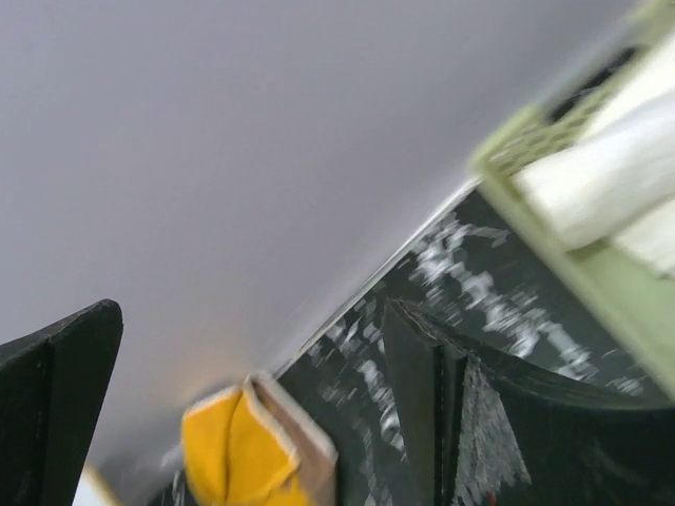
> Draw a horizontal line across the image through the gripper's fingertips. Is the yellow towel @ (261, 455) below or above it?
below
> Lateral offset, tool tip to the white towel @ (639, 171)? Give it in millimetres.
right 264
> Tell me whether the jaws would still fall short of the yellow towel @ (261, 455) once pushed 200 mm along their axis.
no
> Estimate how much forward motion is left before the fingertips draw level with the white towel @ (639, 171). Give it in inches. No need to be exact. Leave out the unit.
6
